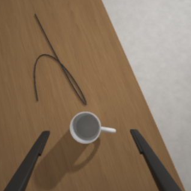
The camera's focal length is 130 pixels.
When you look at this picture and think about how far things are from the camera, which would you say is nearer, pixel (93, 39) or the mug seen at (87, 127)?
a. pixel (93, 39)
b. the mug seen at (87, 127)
b
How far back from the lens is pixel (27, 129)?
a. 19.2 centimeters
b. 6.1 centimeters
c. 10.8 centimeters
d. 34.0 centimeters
d
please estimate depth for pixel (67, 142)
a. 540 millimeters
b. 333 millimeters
b
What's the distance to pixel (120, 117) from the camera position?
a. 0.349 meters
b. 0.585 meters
a
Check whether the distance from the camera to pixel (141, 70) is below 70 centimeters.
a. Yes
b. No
b
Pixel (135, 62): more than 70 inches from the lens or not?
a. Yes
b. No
b
